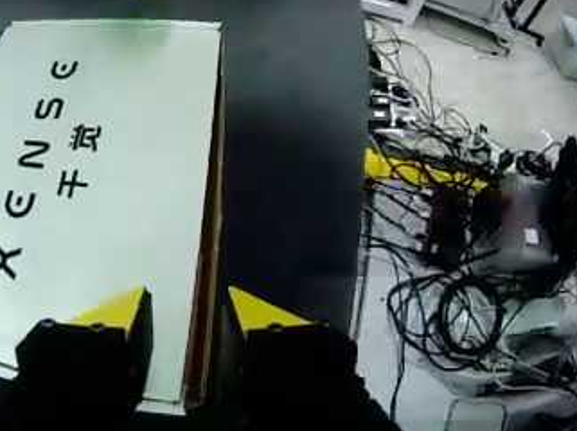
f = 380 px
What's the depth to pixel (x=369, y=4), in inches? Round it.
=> 56in.
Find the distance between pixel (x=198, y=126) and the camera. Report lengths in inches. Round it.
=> 7in.
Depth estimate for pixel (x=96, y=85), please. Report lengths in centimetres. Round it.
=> 17cm.
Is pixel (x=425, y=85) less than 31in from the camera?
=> No.
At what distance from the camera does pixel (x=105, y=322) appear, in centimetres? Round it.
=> 9cm.
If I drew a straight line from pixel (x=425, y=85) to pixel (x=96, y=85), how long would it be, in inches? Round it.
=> 56in.
